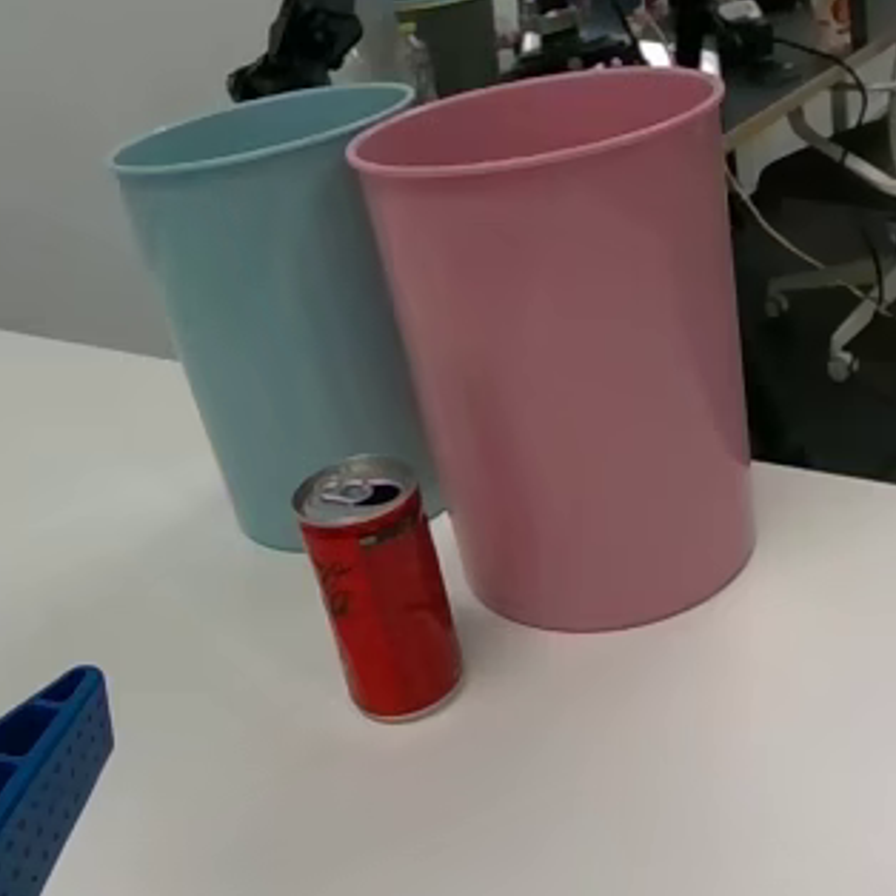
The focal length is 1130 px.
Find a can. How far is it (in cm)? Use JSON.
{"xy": [383, 586], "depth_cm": 44.9}
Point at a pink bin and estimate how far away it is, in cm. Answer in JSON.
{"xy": [566, 338], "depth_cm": 44.5}
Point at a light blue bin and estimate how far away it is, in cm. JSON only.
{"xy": [275, 295], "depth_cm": 54.9}
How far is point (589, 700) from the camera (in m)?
0.471
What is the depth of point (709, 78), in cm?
49.3
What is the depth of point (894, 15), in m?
2.305
